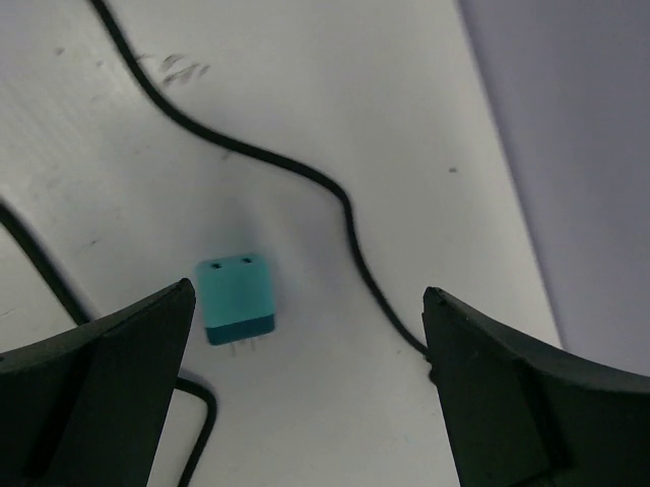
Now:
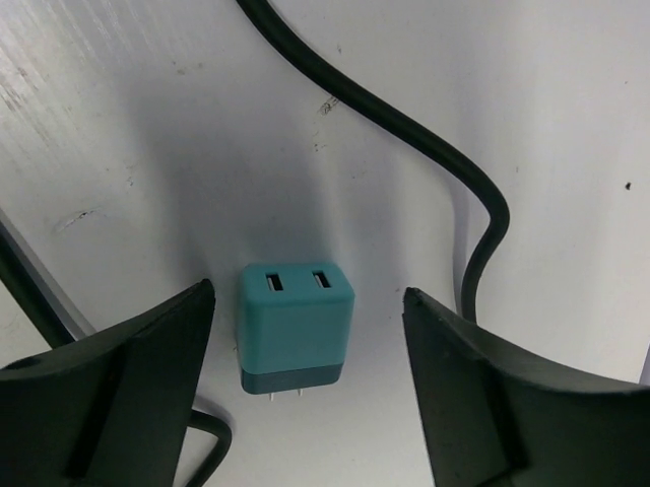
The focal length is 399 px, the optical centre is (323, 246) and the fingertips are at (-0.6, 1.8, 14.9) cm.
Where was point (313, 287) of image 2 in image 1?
[239, 263]
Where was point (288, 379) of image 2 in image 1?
[238, 330]
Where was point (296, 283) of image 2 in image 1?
[228, 264]
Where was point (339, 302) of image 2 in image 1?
[256, 269]
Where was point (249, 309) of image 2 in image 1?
[200, 283]
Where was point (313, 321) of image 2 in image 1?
[242, 283]
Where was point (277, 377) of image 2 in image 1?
[230, 329]
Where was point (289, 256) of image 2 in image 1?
[227, 252]
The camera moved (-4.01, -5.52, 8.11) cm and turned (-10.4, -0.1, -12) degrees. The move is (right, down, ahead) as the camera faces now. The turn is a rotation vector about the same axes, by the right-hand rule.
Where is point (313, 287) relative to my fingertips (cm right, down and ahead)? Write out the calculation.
In image 1: (239, 263)
Lens distortion: small
Corrected for the turn = (239, 263) rotated by (10.4, 0.1, 12) degrees = (245, 173)
Disparity in y = 173 − 287 = -114 px
Pixels from centre = 173 − 246 = -73 px
Depth = (focal length × move down − pixels from centre × move ahead) ÷ disparity = (399 × (-5.52) − (-73) × 8.11) ÷ (-114) = (-2202.48 − (-592.03)) ÷ (-114) = -1610.45 ÷ (-114) = 14.1 cm
Right of the camera = (x − centre x) × depth ÷ focal length = (313 − 323) × 14.1 ÷ 399 = -0.4 cm
Down from the camera = (y − centre y) × depth ÷ focal length = (287 − 246) × 14.1 ÷ 399 = 1.4 cm
From the fingertips = (right, down, depth) − fingertips = (-0.4, 1.4, 14.1) − (-0.6, 1.8, 14.9) = (0.2, -0.4, -0.8) cm
Between the fingers? yes
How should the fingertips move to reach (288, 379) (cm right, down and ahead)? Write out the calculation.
In image 1: (238, 330)
Lens distortion: small
Corrected for the turn = (238, 330) rotated by (10.4, 0.1, 12) degrees = (232, 238)
Disparity in y = 238 − 379 = -141 px
Pixels from centre = 238 − 246 = -8 px
Depth = (focal length × move down − pixels from centre × move ahead) ÷ disparity = (399 × (-5.52) − (-8) × 8.11) ÷ (-141) = (-2202.48 − (-64.88)) ÷ (-141) = -2137.6 ÷ (-141) = 15.2 cm
Right of the camera = (x − centre x) × depth ÷ focal length = (288 − 323) × 15.2 ÷ 399 = -1.3 cm
Down from the camera = (y − centre y) × depth ÷ focal length = (379 − 246) × 15.2 ÷ 399 = 5.1 cm
From the fingertips = (right, down, depth) − fingertips = (-1.3, 5.1, 15.2) − (-0.6, 1.8, 14.9) = (-0.7, 3.3, 0.3) cm
Between the fingers? no
